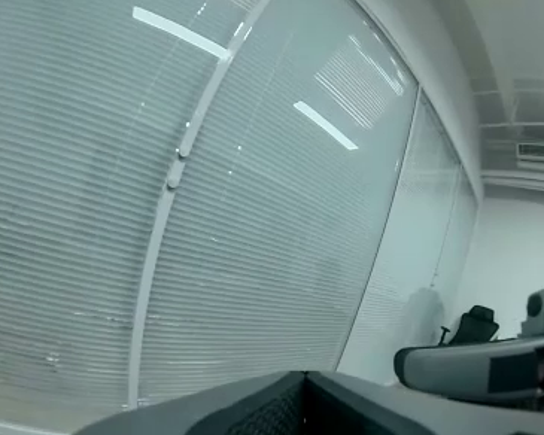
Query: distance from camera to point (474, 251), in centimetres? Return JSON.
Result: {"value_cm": 254.6}
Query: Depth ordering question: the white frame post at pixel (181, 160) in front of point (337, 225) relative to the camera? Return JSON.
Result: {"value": true}
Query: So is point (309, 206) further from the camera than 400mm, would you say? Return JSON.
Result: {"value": true}
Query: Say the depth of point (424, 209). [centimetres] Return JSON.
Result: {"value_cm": 159.4}
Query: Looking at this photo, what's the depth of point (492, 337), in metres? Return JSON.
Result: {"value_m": 1.830}
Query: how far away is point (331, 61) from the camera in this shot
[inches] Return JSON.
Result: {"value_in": 40.2}
